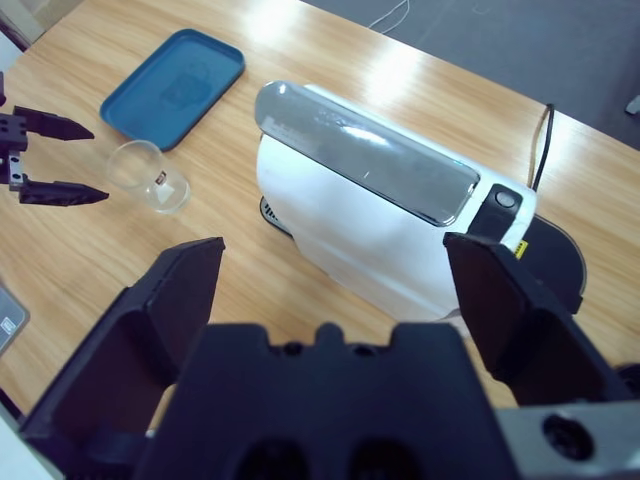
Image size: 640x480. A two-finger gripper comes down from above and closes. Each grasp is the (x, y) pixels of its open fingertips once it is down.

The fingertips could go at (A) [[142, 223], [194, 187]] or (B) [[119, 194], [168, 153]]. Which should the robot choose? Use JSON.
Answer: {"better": "B", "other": "misses"}

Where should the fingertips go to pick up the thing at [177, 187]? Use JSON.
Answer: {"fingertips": [[124, 200], [165, 150]]}

